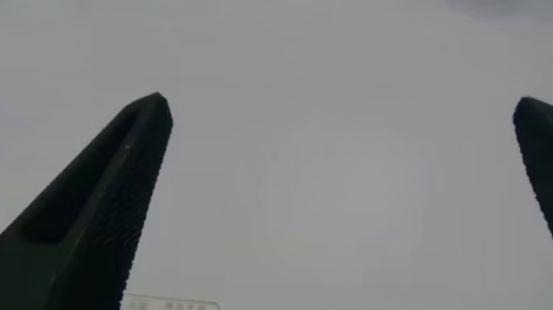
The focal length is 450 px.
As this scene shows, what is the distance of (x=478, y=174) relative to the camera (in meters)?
0.29

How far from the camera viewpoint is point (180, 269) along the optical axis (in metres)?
0.24

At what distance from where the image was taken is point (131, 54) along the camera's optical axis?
14.46 inches

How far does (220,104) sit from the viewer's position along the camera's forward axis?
330mm

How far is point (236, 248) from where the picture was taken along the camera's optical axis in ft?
0.82

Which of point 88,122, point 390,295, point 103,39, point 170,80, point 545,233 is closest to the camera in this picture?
point 390,295

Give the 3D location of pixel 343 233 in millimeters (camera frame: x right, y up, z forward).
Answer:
(39, -45, 259)

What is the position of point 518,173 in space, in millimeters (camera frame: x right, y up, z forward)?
(165, -13, 293)

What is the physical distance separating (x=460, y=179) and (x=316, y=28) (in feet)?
0.64

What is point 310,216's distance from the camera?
0.27 metres

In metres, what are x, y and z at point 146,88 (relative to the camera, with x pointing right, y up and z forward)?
(-0.097, 0.050, 0.339)

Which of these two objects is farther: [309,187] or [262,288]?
[309,187]

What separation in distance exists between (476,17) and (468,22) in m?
0.02

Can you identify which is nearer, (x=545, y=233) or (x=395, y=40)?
(x=545, y=233)

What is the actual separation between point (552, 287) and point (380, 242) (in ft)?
0.32

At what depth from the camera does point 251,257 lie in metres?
0.25

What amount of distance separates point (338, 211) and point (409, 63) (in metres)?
0.17

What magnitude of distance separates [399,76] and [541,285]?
189 mm

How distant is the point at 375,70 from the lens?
1.193ft

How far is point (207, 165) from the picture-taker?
11.43 inches

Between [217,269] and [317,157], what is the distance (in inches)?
3.93

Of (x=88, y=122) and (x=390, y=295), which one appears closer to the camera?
(x=390, y=295)

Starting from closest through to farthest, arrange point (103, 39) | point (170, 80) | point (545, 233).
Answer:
point (545, 233)
point (170, 80)
point (103, 39)
